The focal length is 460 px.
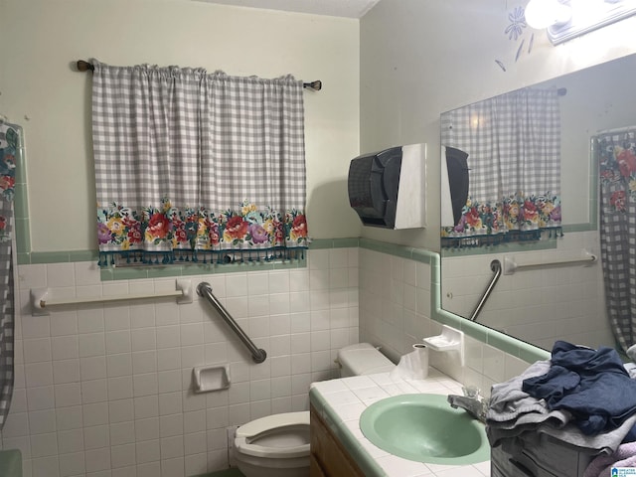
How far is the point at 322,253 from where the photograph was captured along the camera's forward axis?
2445mm

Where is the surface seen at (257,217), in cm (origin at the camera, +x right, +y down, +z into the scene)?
(-30, -11, 228)

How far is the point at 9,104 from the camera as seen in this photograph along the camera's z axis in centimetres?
196

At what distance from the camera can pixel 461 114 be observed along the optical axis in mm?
1634

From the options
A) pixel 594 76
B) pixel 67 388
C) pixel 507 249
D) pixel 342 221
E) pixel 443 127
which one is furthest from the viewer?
pixel 342 221

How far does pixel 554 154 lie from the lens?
1.25 m

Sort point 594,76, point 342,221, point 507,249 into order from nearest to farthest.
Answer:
point 594,76
point 507,249
point 342,221

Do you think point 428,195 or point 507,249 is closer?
point 507,249

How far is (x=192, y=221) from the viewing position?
7.12 feet

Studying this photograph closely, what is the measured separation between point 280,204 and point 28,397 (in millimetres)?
1426

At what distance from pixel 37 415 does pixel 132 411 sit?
395 millimetres

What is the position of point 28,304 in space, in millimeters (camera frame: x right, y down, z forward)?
(-1264, 288, 2020)

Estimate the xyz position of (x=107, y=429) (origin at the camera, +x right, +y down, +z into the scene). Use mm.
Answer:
(-983, 895, 2164)

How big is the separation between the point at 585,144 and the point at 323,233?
1.47m

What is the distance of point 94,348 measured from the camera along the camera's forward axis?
212cm

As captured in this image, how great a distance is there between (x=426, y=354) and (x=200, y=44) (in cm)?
171

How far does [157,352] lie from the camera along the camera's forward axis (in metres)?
2.21

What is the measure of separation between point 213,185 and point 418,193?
0.95 meters

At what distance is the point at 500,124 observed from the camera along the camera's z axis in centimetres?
147

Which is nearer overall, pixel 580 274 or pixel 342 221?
pixel 580 274

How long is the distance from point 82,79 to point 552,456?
85.8 inches

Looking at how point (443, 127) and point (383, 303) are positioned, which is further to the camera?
point (383, 303)

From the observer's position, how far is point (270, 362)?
239 centimetres
